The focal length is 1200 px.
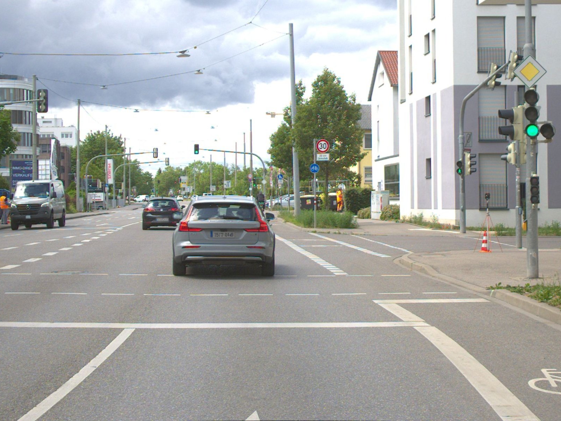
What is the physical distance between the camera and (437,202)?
56.1 m

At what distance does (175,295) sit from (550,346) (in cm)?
773

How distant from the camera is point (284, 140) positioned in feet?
254

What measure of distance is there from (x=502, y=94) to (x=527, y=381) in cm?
4161

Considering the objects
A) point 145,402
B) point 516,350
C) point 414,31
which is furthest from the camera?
point 414,31

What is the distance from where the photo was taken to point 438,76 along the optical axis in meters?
55.6

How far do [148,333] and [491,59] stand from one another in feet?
129

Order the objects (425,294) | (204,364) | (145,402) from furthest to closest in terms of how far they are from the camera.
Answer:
(425,294) → (204,364) → (145,402)

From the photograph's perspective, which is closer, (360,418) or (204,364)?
(360,418)

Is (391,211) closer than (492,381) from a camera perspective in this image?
No

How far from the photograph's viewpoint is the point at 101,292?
18.9 metres

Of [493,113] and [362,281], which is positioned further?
[493,113]

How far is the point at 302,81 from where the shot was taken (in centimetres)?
6772

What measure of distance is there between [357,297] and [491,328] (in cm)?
449

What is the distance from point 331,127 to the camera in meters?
56.5

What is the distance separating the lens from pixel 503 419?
8359 mm

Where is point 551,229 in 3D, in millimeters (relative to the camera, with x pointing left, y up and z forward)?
(-10165, -731, 45118)

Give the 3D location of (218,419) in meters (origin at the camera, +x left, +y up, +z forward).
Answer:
(0.43, -1.44, 8.34)

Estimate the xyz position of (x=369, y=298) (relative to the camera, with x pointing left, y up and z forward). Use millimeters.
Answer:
(-1336, -1317, 18082)

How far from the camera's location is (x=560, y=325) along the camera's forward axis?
1424cm

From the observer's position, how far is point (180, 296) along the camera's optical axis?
60.7ft

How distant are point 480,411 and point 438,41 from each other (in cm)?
4878

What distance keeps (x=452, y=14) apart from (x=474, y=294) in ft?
115
